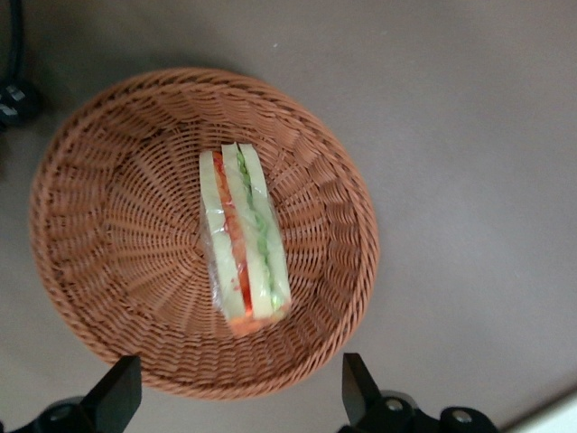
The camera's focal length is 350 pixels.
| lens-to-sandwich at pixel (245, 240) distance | 0.26 m |
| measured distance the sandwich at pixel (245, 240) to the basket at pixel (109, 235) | 0.14 m |
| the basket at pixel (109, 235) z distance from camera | 0.31 m |
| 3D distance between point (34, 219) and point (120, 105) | 0.11 m |
